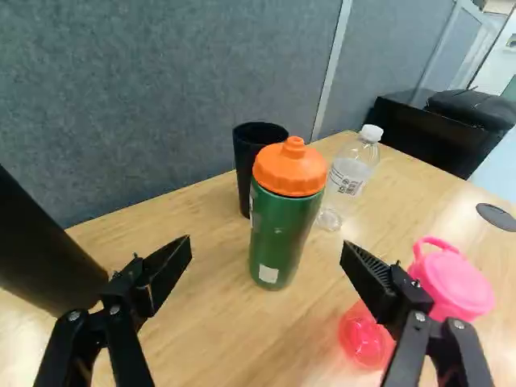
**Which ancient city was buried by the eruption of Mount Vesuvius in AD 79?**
Pompeii

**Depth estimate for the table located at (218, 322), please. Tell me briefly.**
Around 25.2 centimeters.

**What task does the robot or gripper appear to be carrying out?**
Reaching for a bottle

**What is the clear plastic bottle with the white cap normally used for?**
It is normally used for holding drinking water.

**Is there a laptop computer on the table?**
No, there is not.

